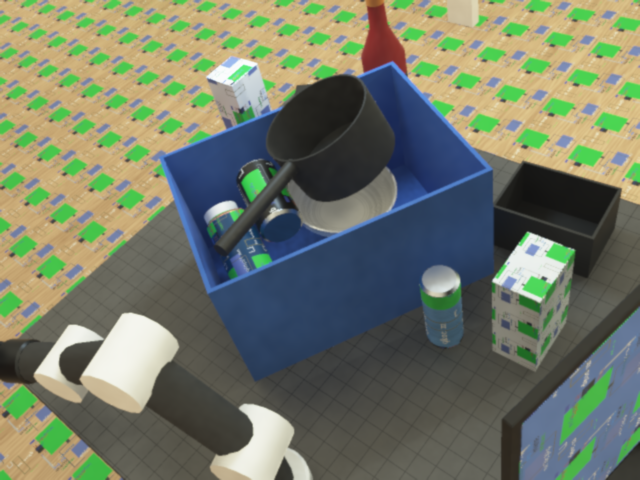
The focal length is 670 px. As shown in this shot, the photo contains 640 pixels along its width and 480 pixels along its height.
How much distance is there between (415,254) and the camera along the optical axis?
0.934m

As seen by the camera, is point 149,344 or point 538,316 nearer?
point 149,344

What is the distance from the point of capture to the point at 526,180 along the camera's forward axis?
1080 mm

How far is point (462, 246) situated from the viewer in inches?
37.88

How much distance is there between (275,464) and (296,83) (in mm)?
2332

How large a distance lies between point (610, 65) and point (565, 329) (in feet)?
6.430

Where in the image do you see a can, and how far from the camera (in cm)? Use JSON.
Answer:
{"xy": [279, 211], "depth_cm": 94.8}

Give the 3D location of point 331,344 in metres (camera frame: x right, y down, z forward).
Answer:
(0.017, 0.156, 1.003)

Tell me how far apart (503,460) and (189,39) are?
319.6 centimetres

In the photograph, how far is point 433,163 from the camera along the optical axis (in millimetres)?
1076

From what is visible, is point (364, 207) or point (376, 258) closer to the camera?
point (376, 258)

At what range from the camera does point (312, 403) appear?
37.46 inches

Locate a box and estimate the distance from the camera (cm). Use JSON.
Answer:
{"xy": [531, 299], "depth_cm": 80.4}

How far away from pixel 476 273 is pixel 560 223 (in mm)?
173

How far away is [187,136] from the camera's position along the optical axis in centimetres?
280.4

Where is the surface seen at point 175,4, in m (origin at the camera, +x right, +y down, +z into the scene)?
(-0.774, -1.262, 3.599)

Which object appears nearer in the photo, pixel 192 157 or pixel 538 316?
pixel 538 316

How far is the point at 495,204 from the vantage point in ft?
3.312

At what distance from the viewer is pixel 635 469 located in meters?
0.799
